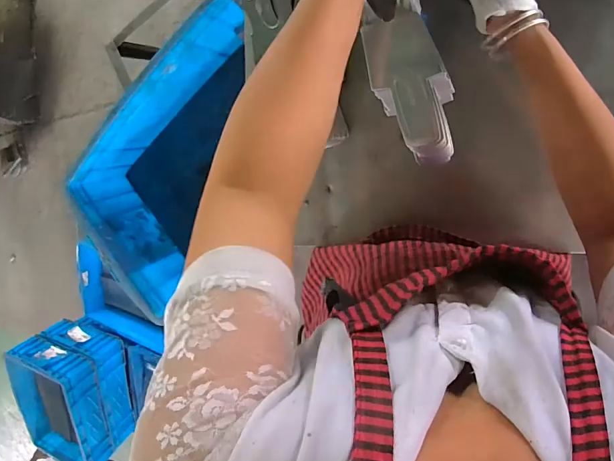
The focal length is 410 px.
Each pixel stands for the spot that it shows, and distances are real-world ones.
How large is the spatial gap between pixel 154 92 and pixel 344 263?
0.398 meters

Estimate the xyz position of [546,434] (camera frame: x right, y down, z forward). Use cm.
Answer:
(12.4, 10.7, 16.6)

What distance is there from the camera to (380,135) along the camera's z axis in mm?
477

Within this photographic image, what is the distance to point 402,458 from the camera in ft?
0.577

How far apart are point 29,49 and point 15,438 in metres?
2.999

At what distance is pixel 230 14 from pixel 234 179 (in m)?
0.394

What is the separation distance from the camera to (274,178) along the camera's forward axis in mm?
281

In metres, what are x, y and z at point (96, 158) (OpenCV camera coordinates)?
(-0.357, -0.118, 0.620)

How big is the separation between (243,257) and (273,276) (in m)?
0.021

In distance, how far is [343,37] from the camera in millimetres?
282

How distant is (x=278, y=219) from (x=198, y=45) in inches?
16.42

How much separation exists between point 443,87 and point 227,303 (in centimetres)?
31.2

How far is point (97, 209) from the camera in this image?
2.206ft

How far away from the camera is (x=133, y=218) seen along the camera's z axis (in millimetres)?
744

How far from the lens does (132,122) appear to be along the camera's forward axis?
0.612m

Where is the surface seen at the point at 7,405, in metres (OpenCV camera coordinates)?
(-2.239, 1.388, 2.279)

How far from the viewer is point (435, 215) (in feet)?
1.606

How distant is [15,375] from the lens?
101.6 centimetres
